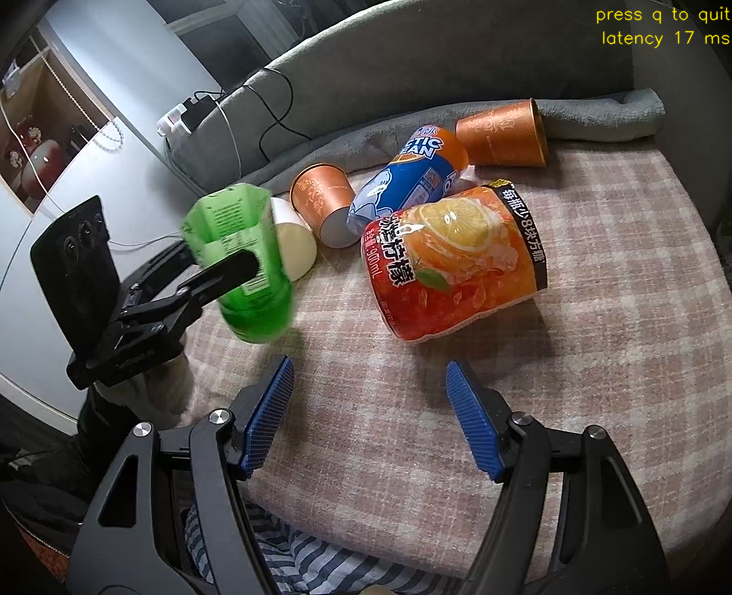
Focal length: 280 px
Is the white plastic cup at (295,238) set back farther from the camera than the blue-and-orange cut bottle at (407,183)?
Yes.

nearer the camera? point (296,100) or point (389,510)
Point (389,510).

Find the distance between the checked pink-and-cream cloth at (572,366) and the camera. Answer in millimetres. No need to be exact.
132 millimeters.

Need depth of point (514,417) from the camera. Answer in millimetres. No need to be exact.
72 millimeters.

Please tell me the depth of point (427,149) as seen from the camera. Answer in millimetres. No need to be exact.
218 millimeters.

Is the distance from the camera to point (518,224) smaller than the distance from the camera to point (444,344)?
Yes.

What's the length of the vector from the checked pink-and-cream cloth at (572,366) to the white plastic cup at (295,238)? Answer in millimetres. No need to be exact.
258 millimeters.

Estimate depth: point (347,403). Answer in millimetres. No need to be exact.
194 millimeters.

